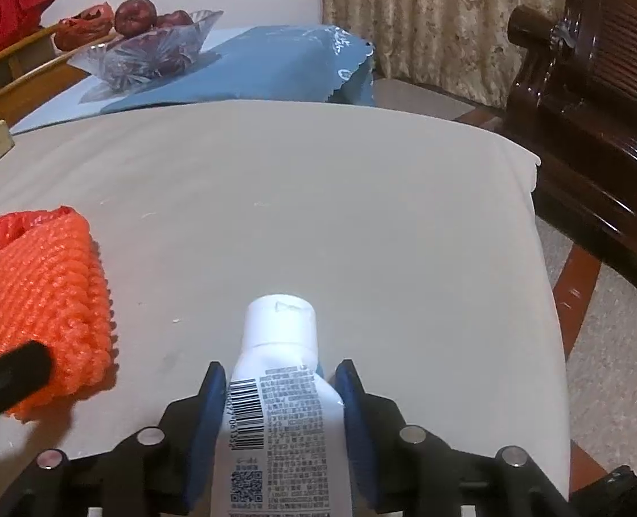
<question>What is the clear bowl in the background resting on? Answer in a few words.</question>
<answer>A blue cloth or cover</answer>
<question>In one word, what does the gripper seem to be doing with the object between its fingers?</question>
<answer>Grasping</answer>
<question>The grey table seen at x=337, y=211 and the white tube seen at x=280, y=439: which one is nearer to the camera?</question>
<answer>the white tube</answer>
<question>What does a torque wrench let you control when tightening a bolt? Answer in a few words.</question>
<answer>The tightening torque applied</answer>
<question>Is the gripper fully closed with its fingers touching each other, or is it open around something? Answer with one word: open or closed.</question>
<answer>Open</answer>
